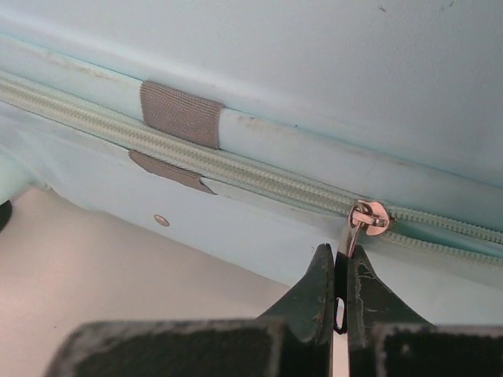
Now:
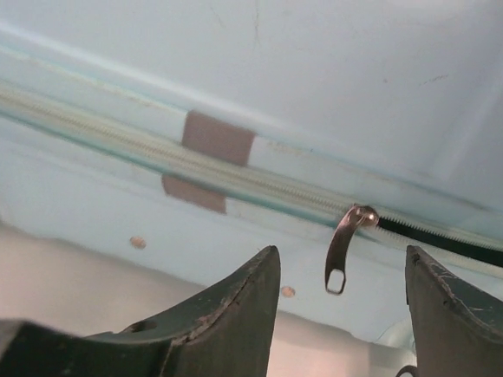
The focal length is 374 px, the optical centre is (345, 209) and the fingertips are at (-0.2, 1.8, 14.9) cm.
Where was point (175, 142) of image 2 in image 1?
[135, 119]
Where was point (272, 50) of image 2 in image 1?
out of view
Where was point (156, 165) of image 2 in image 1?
[122, 143]
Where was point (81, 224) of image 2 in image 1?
[111, 199]
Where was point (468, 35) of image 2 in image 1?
out of view
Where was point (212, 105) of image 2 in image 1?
[170, 72]
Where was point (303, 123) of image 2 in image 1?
[287, 88]
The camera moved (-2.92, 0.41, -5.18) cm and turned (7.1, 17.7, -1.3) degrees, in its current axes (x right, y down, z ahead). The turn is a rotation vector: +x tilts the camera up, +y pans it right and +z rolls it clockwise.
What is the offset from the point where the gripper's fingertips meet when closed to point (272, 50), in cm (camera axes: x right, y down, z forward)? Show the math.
Match in image 1: out of view, so can't triangulate
Depth by eye ≈ 15.8 cm
Right of the camera = (x - centre x) · depth / focal length = (272 - 345) · 15.8 / 374 = -3.1 cm
Down from the camera = (y - centre y) · depth / focal length = (50 - 209) · 15.8 / 374 = -6.7 cm
From the fingertips = (right, down, depth) - fingertips = (-3.1, -6.7, 15.8) - (-0.2, 1.8, 14.9) = (-2.9, -8.5, 0.9) cm
Between the fingers? no
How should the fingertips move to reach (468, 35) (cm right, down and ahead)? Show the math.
Match in image 1: out of view, so can't triangulate
Depth by eye ≈ 15.3 cm
Right of the camera = (x - centre x) · depth / focal length = (468 - 345) · 15.3 / 374 = 5.0 cm
Down from the camera = (y - centre y) · depth / focal length = (35 - 209) · 15.3 / 374 = -7.1 cm
From the fingertips = (right, down, depth) - fingertips = (5.0, -7.1, 15.3) - (-0.2, 1.8, 14.9) = (5.2, -8.9, 0.4) cm
Between the fingers? no
